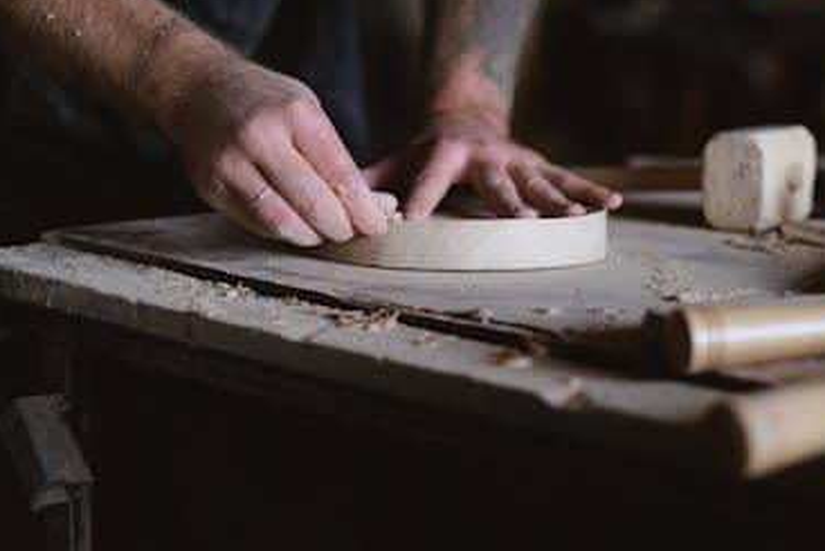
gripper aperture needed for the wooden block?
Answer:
Looks like 8cm.
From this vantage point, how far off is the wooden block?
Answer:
It's about 141cm away.
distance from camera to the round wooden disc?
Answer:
Its depth is about 126cm.
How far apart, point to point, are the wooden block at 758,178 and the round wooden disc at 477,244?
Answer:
26cm or so.
